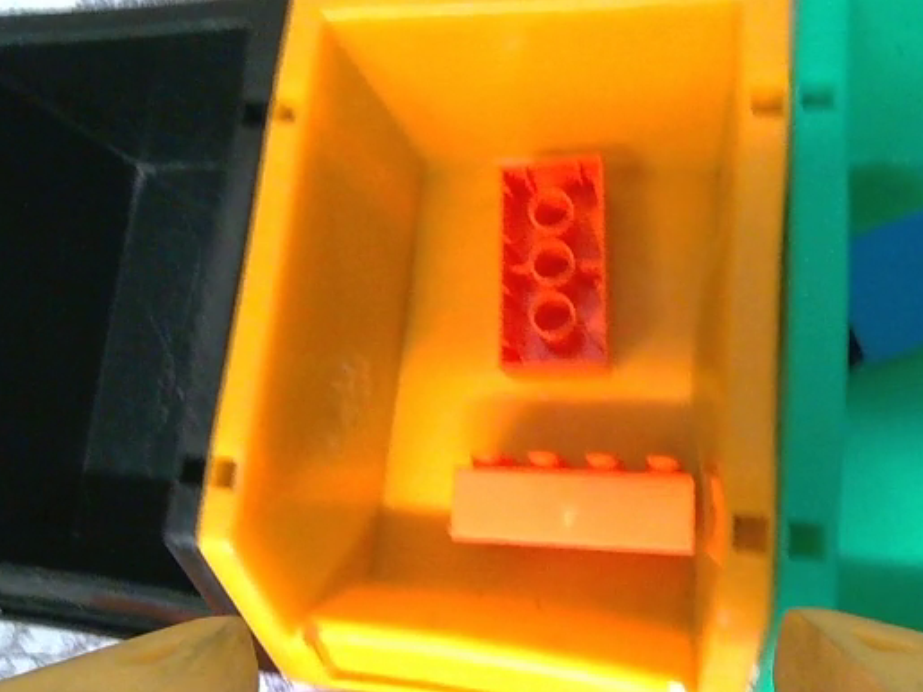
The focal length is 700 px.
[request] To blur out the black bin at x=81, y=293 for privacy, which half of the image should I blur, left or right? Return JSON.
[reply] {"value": "left"}
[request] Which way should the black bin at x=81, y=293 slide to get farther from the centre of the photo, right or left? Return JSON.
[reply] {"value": "left"}
